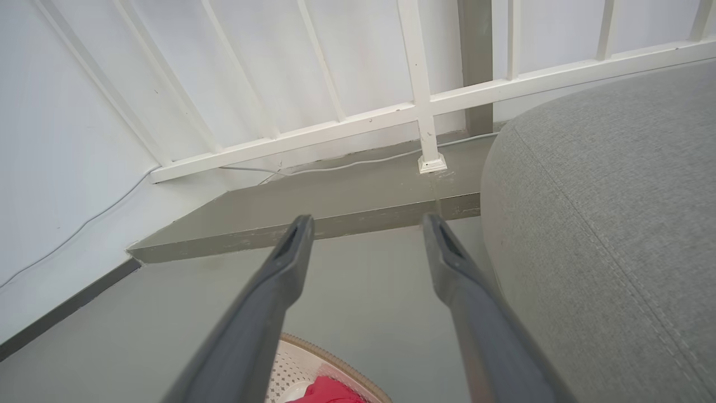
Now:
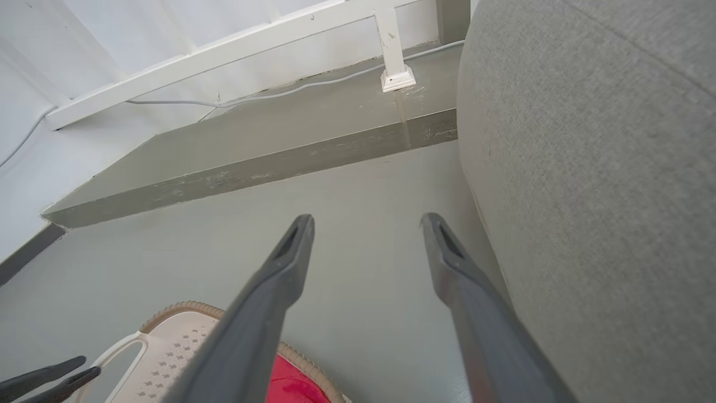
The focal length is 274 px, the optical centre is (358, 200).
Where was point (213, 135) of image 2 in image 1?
[278, 197]
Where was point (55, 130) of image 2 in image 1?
[154, 183]
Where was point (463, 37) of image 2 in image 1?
[486, 130]
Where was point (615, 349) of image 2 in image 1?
[566, 362]
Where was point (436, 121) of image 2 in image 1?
[464, 201]
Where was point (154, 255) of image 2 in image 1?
[222, 293]
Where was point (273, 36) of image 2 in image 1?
[339, 131]
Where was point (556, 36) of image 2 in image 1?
[536, 184]
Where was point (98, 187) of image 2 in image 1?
[178, 231]
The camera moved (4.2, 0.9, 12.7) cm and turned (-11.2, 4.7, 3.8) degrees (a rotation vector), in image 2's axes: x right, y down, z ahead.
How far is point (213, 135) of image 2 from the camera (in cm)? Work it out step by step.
Match in image 1: (278, 197)
Lens distortion: small
Without the rotation = (278, 197) rotated by (11.2, -4.7, -3.8) degrees = (249, 148)
Parallax in x = 249 - 213 = 36 px
Pixels from centre = 249 - 358 = -109 px
Depth = (focal length * move right - pixels from centre * move ahead) / parallax = (274 * 4.2 - (-109) * 12.7) / 36 = (1150.8 - (-1384.3)) / 36 = 2535.1 / 36 = 70.4 cm
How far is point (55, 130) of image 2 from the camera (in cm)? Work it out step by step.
Match in image 1: (154, 183)
Lens distortion: too large to triangulate
Depth by eye ~ 65.1 cm
